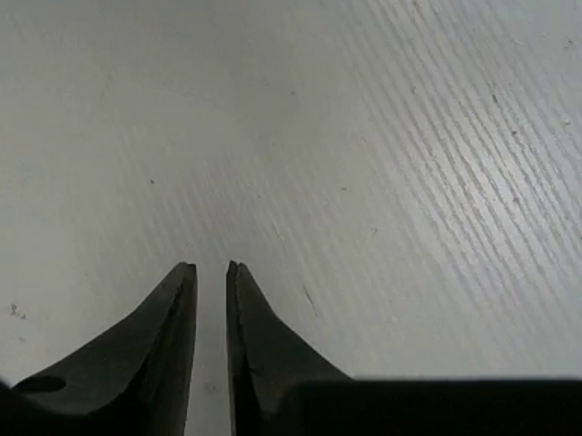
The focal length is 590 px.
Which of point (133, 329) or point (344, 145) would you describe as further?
point (344, 145)

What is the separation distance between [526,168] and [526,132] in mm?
13

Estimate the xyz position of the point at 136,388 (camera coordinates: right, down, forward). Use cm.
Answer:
(-2.0, 2.2, 7.4)

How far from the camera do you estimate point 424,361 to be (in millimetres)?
214

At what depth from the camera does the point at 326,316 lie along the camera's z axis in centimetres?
21.9

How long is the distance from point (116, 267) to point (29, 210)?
4.5 centimetres

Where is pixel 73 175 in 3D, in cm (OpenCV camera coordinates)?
(-8.8, -1.7, 23.0)

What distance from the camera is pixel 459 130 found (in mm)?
215

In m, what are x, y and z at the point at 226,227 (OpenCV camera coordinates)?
(-0.025, 0.003, 0.223)

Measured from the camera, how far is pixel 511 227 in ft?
0.696

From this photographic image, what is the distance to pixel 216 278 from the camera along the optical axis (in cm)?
22.3

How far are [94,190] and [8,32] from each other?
78 mm

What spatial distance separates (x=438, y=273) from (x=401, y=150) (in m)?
0.046

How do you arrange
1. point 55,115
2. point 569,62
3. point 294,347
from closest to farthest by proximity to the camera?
point 294,347 → point 569,62 → point 55,115

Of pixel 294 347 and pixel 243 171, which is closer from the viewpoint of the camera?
pixel 294 347

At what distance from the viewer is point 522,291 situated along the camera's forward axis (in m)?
0.211

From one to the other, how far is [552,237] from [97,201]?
0.551 ft

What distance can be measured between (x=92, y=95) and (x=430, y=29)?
13.1 centimetres

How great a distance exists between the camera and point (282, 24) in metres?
0.223

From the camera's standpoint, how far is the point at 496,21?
0.703 feet

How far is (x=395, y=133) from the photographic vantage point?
217 mm

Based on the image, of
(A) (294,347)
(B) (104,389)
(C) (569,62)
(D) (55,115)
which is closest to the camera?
(B) (104,389)

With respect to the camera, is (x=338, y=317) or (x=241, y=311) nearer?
(x=241, y=311)
